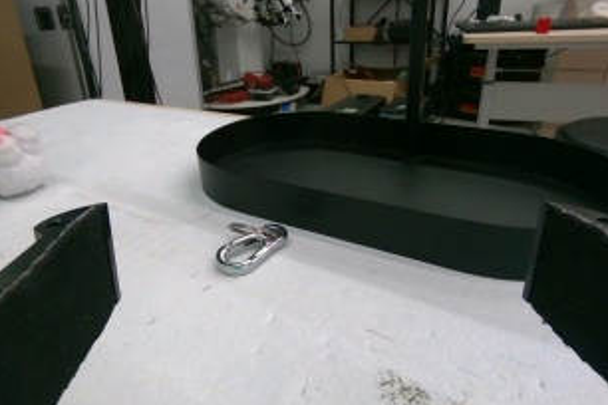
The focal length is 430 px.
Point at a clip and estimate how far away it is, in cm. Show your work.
Pixel: (251, 245)
Opposite edges: (219, 249), (281, 249)
Size in the image = 281 - 219 = 62 px
Physical size ~ 3.5 cm
Distance from the camera = focal length * physical size / size in the image = 430 * 3.5 / 62 = 24.3 cm
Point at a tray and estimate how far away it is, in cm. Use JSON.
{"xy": [408, 211], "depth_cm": 22.2}
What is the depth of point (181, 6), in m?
2.467
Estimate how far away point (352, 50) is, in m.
3.211
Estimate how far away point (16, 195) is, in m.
0.350
